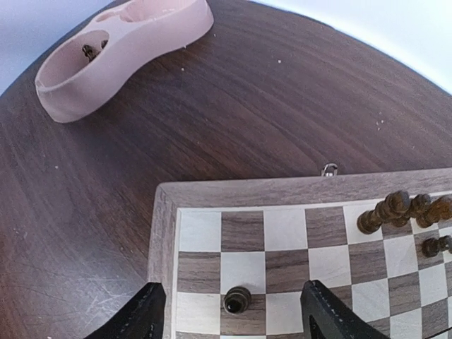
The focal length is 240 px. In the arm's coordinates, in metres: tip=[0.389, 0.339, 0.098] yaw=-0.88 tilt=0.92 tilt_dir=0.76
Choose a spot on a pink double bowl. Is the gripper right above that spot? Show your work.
Pink double bowl: pixel (163, 36)
Going straight down, the gripper lands at: (241, 293)
Gap right in the image: about -0.095 m
Gap up in the image: about 0.301 m
Image right, in the arm's axes = (cos(yaw), sin(yaw)) = (cos(-0.88), sin(-0.88)) = (0.637, -0.771)
Image up, in the arm's axes = (-sin(yaw), cos(yaw)) = (0.771, 0.637)
Move = gap right * image right + gap up * image up = -0.095 * (0.637, -0.771) + 0.301 * (0.771, 0.637) = (0.172, 0.265) m
New position = tip + move = (0.389, 0.339) + (0.172, 0.265) = (0.561, 0.604) m
Distance to move = sqrt(0.172^2 + 0.265^2) = 0.316 m
Lined up (within 0.02 m)? 0.316 >= 0.02, so no
